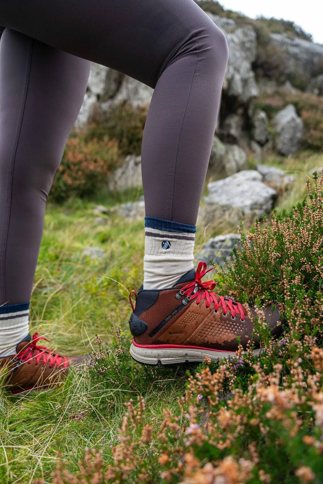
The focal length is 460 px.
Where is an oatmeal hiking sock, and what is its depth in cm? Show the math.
Location: (166, 251)
Endpoints: (159, 288), (173, 221)
Size in the image = √((173 − 159)² + (288 − 221)²) = 68 px
True size ≈ 12.4 cm
Distance = focal length × true size / size in the image = 460 × 12.4 / 68 = 83.9 cm
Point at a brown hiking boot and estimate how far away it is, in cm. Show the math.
Location: (190, 323)
Endpoints: (129, 324), (277, 318)
Size in the image = √((277 − 129)² + (324 − 318)²) = 148 px
True size ≈ 28.2 cm
Distance = focal length × true size / size in the image = 460 × 28.2 / 148 = 87.6 cm
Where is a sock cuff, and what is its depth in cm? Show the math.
Location: (169, 225)
Endpoints: (144, 221), (196, 230)
Size in the image = √((196 − 144)² + (230 − 221)²) = 53 px
True size ≈ 9.2 cm
Distance = focal length × true size / size in the image = 460 × 9.2 / 53 = 79.8 cm
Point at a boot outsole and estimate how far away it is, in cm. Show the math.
Location: (177, 355)
Endpoints: (131, 355), (259, 353)
Size in the image = √((259 − 131)² + (355 − 353)²) = 128 px
True size ≈ 24.6 cm
Distance = focal length × true size / size in the image = 460 × 24.6 / 128 = 88.4 cm
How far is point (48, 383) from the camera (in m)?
1.01
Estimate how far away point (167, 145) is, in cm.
80.6
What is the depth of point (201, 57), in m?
0.82
